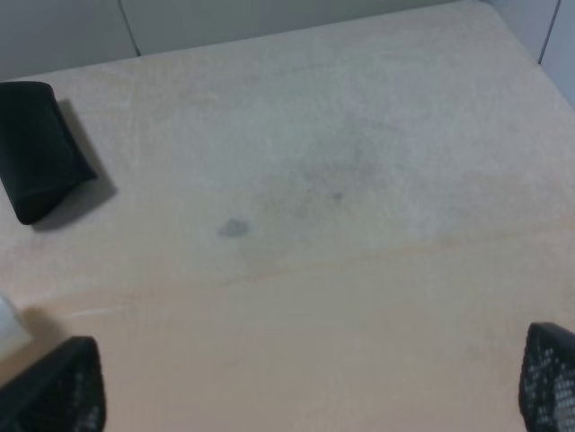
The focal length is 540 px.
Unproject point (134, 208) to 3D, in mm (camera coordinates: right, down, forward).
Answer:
(-137, -10, 493)

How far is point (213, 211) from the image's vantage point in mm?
482

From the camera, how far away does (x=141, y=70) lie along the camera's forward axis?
63.6cm

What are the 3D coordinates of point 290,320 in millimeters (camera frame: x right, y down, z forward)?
(4, 75, 404)

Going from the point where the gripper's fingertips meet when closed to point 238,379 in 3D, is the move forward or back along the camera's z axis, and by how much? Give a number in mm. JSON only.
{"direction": "forward", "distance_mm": 258}

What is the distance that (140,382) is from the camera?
38.3 centimetres

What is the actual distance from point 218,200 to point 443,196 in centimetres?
19.8

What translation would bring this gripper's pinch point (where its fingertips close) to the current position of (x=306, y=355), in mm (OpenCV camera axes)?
(11, 65, 265)

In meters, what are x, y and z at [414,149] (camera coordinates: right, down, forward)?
(0.122, -0.066, 0.512)

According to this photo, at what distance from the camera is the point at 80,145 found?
0.56m

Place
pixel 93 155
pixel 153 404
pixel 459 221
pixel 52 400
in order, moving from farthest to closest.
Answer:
1. pixel 93 155
2. pixel 459 221
3. pixel 153 404
4. pixel 52 400

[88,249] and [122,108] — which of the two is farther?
[122,108]

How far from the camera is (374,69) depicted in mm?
598

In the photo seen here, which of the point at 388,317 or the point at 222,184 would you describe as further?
the point at 222,184

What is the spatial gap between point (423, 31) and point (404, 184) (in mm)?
250

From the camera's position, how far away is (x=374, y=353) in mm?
381

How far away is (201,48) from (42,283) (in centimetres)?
34.8

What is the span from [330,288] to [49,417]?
1.102 ft

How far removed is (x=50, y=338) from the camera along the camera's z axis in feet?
1.35

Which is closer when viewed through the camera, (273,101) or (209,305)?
(209,305)

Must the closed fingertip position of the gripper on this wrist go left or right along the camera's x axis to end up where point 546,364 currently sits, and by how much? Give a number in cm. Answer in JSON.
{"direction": "right", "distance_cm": 4.8}

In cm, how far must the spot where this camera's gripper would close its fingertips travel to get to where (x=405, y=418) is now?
26.0

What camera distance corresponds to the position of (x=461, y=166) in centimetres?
49.3

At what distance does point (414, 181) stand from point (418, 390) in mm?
194

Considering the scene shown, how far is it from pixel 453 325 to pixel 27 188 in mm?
360

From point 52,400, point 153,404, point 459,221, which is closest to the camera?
point 52,400

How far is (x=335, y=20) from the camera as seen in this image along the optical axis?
65.4cm
